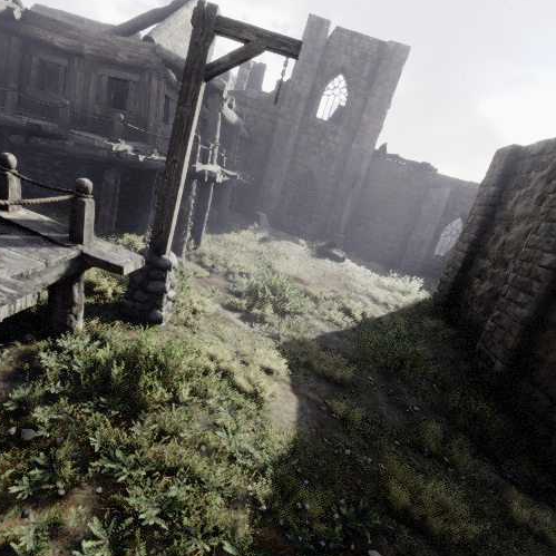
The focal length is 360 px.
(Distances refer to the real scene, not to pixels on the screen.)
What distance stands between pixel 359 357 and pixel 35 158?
1221cm

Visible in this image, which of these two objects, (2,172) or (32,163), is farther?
(32,163)

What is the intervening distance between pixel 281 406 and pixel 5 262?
3721 mm

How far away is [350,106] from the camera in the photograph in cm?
2148

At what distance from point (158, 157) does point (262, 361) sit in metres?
8.19

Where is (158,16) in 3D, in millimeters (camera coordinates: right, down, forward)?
(-4682, -10235, 13617)

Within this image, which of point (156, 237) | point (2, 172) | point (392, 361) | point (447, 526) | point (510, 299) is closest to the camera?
point (447, 526)

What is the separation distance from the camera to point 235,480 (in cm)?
324

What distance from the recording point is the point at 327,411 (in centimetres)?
552

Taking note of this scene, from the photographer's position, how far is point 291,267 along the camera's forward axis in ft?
43.3

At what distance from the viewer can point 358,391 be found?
7122mm

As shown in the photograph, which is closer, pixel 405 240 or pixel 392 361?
pixel 392 361

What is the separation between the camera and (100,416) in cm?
354

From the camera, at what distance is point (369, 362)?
852 centimetres

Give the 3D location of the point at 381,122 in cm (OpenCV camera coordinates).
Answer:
(603, -920, 2145)

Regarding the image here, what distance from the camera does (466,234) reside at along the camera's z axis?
1322 cm

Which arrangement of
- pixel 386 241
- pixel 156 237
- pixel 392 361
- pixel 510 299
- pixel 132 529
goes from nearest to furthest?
pixel 132 529, pixel 156 237, pixel 392 361, pixel 510 299, pixel 386 241

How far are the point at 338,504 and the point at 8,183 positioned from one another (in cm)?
532

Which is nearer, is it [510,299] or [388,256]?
[510,299]

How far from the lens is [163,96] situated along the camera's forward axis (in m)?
11.3

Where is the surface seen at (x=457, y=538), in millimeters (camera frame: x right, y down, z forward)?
(1780, 2605, 3702)

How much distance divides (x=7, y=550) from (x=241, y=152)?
19.7 meters

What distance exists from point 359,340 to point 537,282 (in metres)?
4.08
